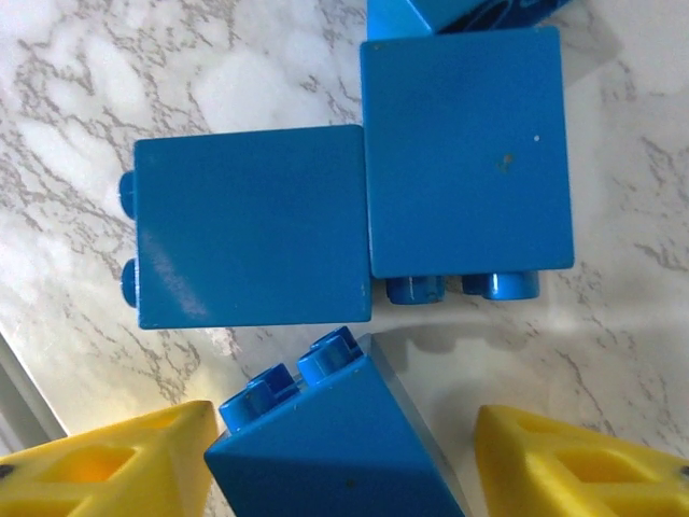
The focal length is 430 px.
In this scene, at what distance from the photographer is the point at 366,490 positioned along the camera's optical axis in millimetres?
66

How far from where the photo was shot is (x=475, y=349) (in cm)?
9.6

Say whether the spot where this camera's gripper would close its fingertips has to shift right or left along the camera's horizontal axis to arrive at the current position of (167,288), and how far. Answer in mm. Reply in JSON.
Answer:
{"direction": "left", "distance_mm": 29}

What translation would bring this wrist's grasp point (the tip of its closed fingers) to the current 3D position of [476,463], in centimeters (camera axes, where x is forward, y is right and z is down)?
(0.1, 2.9, 0.9)

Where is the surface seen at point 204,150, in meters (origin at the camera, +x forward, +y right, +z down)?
(0.069, -0.023, -0.018)

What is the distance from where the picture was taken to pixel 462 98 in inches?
2.61

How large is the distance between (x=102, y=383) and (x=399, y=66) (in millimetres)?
96

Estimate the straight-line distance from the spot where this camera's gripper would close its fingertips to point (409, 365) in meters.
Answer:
0.019

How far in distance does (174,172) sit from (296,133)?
2.1 cm

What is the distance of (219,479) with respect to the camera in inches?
2.65

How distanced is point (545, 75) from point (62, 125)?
0.108 meters

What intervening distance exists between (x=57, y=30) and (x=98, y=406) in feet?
0.306

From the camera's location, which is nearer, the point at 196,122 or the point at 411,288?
the point at 411,288

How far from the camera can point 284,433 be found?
0.218 ft

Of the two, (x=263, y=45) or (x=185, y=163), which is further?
(x=263, y=45)

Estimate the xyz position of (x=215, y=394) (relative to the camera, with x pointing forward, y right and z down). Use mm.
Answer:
(99, -30, 31)

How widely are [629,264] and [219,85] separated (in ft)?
0.340

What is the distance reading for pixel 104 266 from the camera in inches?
4.01

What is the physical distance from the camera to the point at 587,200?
0.312ft

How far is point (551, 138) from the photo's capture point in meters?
0.065

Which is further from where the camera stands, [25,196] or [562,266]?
[25,196]

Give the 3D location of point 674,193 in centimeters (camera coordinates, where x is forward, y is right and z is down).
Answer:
(9.4, 7.4, -1.5)

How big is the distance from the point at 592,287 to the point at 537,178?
0.143ft

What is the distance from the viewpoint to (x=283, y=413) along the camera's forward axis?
0.067m
